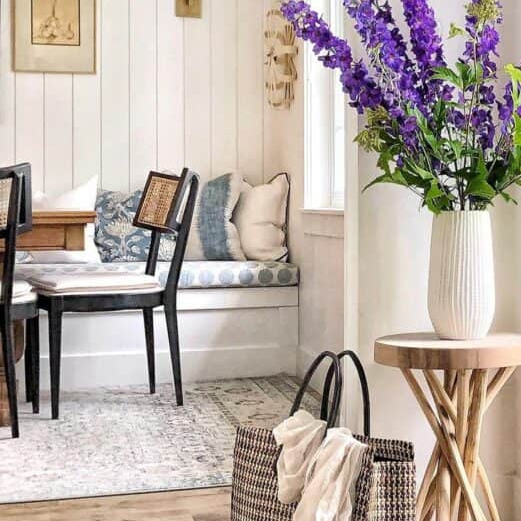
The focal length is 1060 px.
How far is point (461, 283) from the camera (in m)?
2.480
